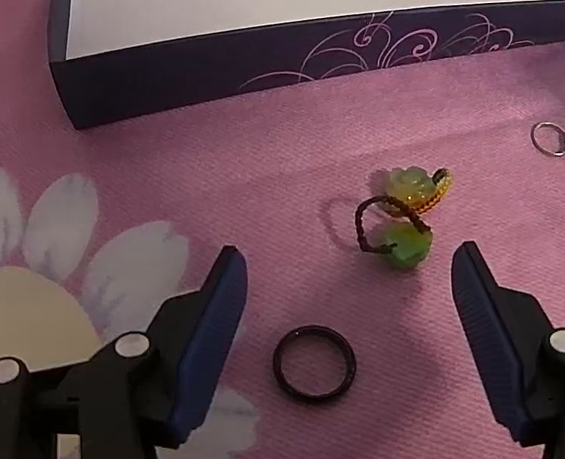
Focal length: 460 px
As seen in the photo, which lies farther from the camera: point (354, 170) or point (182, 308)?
point (354, 170)
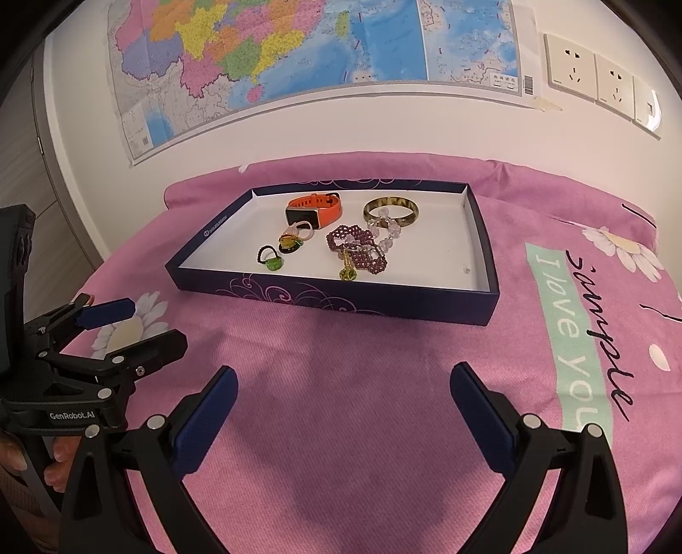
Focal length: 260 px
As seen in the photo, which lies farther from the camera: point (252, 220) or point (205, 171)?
point (205, 171)
